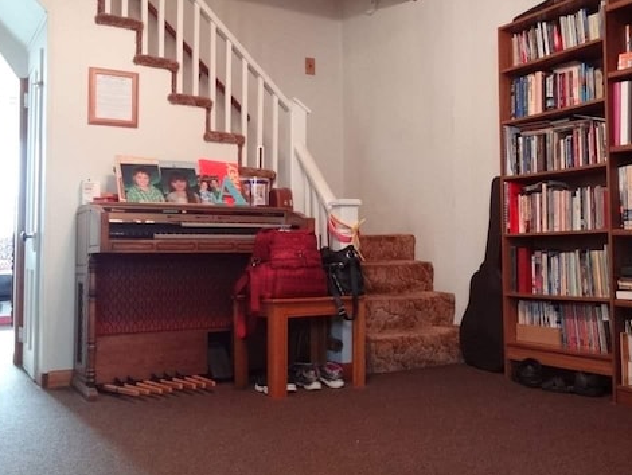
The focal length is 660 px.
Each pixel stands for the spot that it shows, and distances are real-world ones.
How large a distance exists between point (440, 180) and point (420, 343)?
1.19 metres

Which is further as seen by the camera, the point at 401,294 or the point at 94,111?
the point at 401,294

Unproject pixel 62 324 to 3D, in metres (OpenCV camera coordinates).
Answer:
(-1.36, 0.47, 3.63)

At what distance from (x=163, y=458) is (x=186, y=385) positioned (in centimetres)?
115

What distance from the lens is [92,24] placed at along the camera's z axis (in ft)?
12.2

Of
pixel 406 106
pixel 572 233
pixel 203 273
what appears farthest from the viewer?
pixel 406 106

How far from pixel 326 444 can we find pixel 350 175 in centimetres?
335

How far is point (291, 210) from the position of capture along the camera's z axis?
12.5ft

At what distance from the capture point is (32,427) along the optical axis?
274 cm

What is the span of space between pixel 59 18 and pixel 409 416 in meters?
2.77

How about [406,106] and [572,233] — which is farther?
[406,106]

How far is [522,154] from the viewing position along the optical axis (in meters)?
3.48

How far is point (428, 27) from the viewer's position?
456 cm

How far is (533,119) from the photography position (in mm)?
3417

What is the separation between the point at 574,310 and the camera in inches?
128

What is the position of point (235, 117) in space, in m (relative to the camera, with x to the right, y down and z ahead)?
(-0.54, -0.81, 4.45)

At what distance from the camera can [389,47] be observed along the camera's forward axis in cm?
497

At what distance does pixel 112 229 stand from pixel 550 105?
230 centimetres

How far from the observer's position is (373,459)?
2.20 m

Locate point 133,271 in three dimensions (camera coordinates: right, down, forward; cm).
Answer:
(-98, 18, 361)

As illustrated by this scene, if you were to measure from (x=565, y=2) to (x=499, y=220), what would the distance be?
1.23 metres

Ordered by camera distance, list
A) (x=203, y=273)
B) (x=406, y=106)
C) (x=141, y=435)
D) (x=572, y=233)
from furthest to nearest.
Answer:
1. (x=406, y=106)
2. (x=203, y=273)
3. (x=572, y=233)
4. (x=141, y=435)
